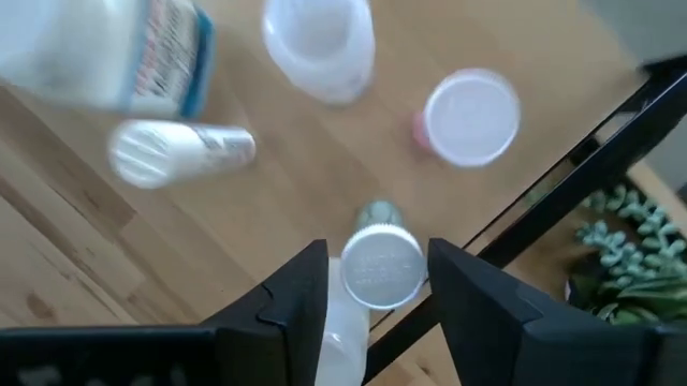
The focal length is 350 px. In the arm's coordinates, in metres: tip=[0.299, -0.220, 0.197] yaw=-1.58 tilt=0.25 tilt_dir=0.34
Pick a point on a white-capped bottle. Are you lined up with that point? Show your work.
White-capped bottle: at (382, 266)
Spot straight below the gripper: (384, 252)
Error right in the image ≈ 0.000 m
Error up in the image ≈ -0.004 m
Image right, in the arm's axes = (cos(yaw), sin(yaw)) = (cos(-1.58), sin(-1.58)) = (-0.009, -1.000)
Image up, in the arm's axes = (-sin(yaw), cos(yaw)) = (1.000, -0.009)
Move = error right × image right + error up × image up = 0.000 × (-0.009, -1.000) + (-0.004) × (1.000, -0.009) = (-0.004, 0.000) m
Target = tip + move = (0.299, -0.220) + (-0.004, 0.000) = (0.295, -0.220) m
Distance to move = √((-0.004)² + 0.000²) = 0.004 m
Lined up (within 0.02 m)? 0.004 < 0.02, so yes
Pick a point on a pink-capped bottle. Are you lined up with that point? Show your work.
Pink-capped bottle: at (471, 118)
Spot straight below the gripper: (384, 252)
Error right in the image ≈ 0.025 m
Error up in the image ≈ 0.040 m
Image right, in the arm's axes = (cos(yaw), sin(yaw)) = (cos(-1.58), sin(-1.58)) = (-0.009, -1.000)
Image up, in the arm's axes = (-sin(yaw), cos(yaw)) = (1.000, -0.009)
Move = error right × image right + error up × image up = 0.025 × (-0.009, -1.000) + 0.040 × (1.000, -0.009) = (0.040, -0.025) m
Target = tip + move = (0.299, -0.220) + (0.040, -0.025) = (0.339, -0.245) m
Distance to move = √(0.040² + (-0.025)²) = 0.047 m
Lined up (within 0.02 m)? 0.047 ≥ 0.02, so no
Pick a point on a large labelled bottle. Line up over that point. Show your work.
Large labelled bottle: at (102, 54)
Spot straight below the gripper: (384, 252)
Error right in the image ≈ -0.079 m
Error up in the image ≈ 0.058 m
Image right, in the arm's axes = (cos(yaw), sin(yaw)) = (cos(-1.58), sin(-1.58)) = (-0.009, -1.000)
Image up, in the arm's axes = (-sin(yaw), cos(yaw)) = (1.000, -0.009)
Move = error right × image right + error up × image up = -0.079 × (-0.009, -1.000) + 0.058 × (1.000, -0.009) = (0.059, 0.078) m
Target = tip + move = (0.299, -0.220) + (0.059, 0.078) = (0.358, -0.142) m
Distance to move = √(0.059² + 0.078²) = 0.098 m
Already lined up (within 0.02 m)? 0.098 ≥ 0.02, so no
